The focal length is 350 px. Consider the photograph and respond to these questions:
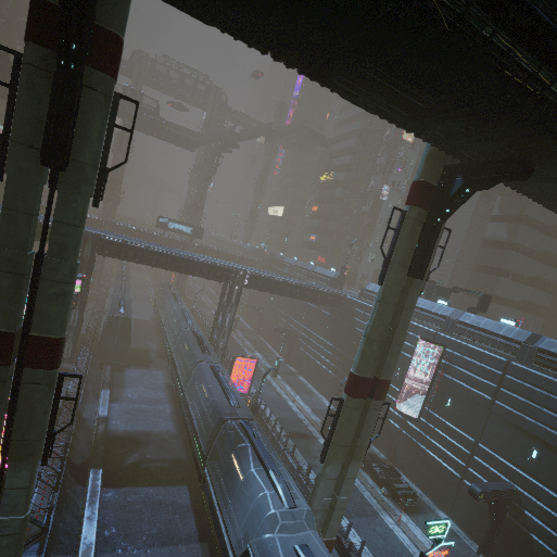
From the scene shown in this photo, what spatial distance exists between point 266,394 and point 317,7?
33.1 metres

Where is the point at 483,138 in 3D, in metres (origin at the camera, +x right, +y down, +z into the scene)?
(6.89, -4.65, 12.21)

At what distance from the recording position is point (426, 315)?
30498 millimetres

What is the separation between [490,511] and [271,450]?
14455 mm

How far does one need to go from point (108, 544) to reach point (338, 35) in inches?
879

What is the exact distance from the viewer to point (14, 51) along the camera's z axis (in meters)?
9.48

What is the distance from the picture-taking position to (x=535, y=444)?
67.4ft

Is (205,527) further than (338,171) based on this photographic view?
No

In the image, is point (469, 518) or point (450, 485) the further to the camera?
point (450, 485)

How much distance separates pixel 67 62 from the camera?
29.9ft

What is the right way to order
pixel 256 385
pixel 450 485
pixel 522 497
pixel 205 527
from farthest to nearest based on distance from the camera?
1. pixel 256 385
2. pixel 450 485
3. pixel 522 497
4. pixel 205 527

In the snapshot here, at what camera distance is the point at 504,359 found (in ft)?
76.1

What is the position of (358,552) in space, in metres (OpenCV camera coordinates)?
(4.29, 14.69, 17.71)

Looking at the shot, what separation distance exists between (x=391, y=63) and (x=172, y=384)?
32641 millimetres

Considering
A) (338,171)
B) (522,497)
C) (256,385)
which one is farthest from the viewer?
(338,171)

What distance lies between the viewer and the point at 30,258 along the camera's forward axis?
34.2ft

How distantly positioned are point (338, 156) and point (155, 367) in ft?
171

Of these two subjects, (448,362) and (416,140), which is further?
(416,140)

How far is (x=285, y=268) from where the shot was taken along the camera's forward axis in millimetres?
56899

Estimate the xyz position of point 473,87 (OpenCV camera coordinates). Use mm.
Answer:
(5112, -4964, 9604)

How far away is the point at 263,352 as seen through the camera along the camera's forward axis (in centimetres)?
5013

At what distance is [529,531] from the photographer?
1955cm

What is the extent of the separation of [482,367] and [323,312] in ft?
69.4
